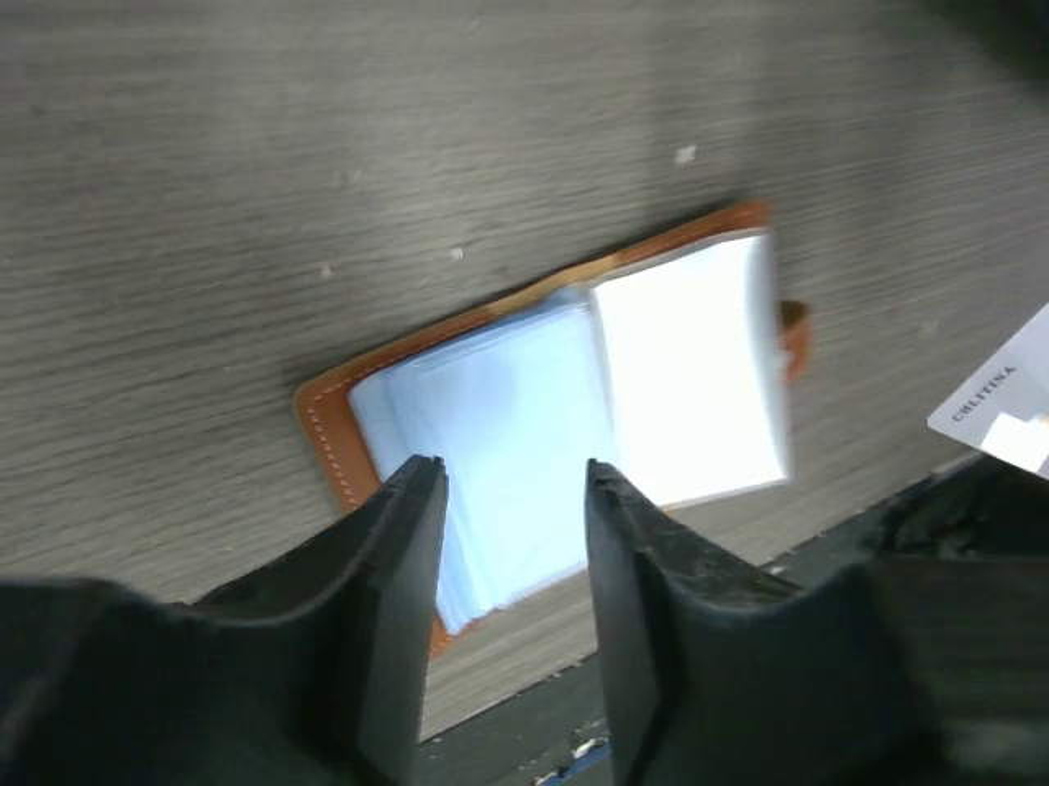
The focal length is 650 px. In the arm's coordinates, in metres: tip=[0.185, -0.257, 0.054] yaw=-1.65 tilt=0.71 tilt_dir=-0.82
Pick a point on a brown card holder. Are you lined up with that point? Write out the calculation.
Brown card holder: pixel (322, 405)
Where the gripper would land, going straight down: (444, 418)
Offset right in the image: about -0.032 m
Offset up in the image: about 0.010 m
Image right, in the arm's axes = (cos(yaw), sin(yaw)) = (cos(-1.65), sin(-1.65)) = (-0.079, -0.997)
Image up, in the arm's axes = (-sin(yaw), cos(yaw)) = (0.997, -0.079)
Move = offset right * image right + offset up * image up = -0.032 * (-0.079, -0.997) + 0.010 * (0.997, -0.079) = (0.012, 0.031) m
Target = tip + move = (0.185, -0.257) + (0.012, 0.031) = (0.197, -0.226) m
Distance to move = sqrt(0.012^2 + 0.031^2) = 0.033 m
Lined up (within 0.02 m)? 0.033 >= 0.02, so no
